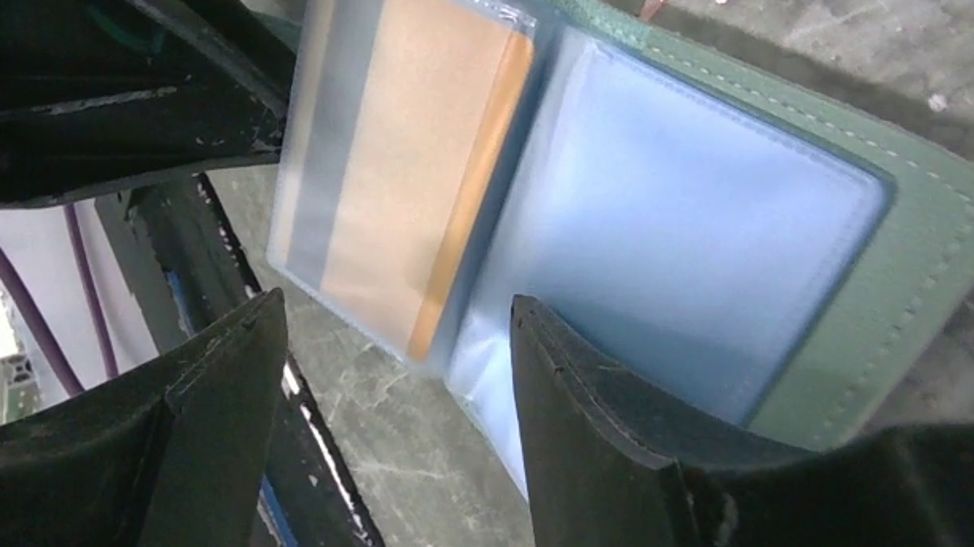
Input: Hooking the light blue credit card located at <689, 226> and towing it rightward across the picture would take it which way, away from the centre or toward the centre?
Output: Away from the centre
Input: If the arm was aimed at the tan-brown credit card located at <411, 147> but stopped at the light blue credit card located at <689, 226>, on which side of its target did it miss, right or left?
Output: Right
